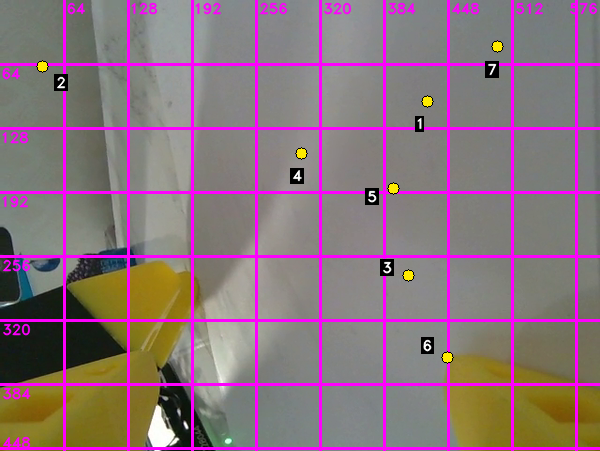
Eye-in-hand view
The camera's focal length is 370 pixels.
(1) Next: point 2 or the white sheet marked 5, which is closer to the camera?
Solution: The white sheet marked 5.
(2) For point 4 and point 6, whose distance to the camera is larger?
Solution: Point 4.
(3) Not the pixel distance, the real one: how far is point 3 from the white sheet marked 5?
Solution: 2.4 centimetres.
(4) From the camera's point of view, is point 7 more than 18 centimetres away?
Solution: No.
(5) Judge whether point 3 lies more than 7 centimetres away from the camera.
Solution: Yes.
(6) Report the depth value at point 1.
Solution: 8.6 centimetres.
